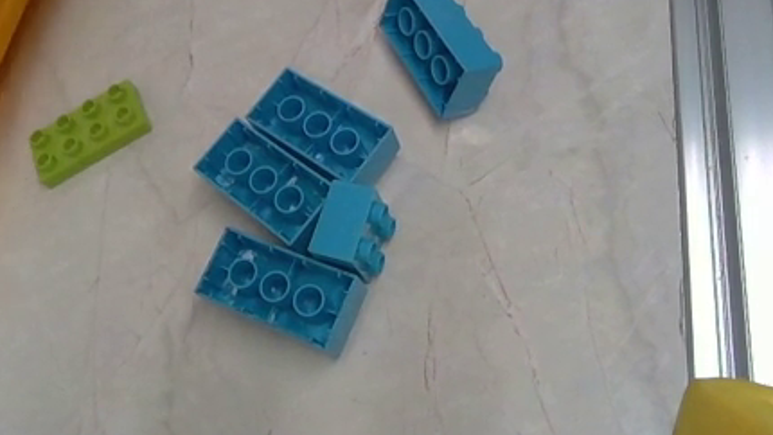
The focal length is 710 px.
Which side should I shove the lime-green studded brick seen at x=105, y=123 from, right or left, so it slides out of the frame across the closer side edge?
=> Right
After the wrist spins the camera half a turn around its viewing axis, where would the small glossy blue plastic brick seen at x=441, y=49 be relative to the lime-green studded brick seen at x=105, y=123: left or right?
=> Left
